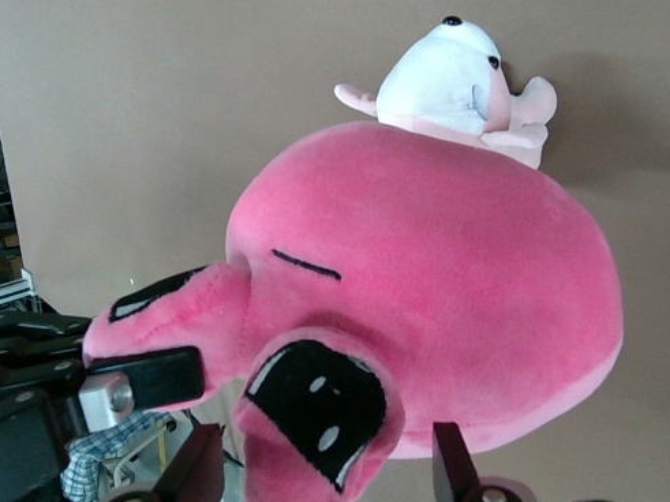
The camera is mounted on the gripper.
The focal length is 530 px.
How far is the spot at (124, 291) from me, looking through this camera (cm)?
Roughly 114.8 cm.
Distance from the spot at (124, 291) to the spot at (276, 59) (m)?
They're about 0.680 m apart.
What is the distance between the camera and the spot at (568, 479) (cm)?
57.1 cm, roughly.
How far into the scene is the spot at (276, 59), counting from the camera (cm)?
68.7 cm.
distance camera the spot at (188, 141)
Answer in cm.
Its depth is about 85.7 cm.
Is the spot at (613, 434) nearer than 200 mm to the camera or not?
No
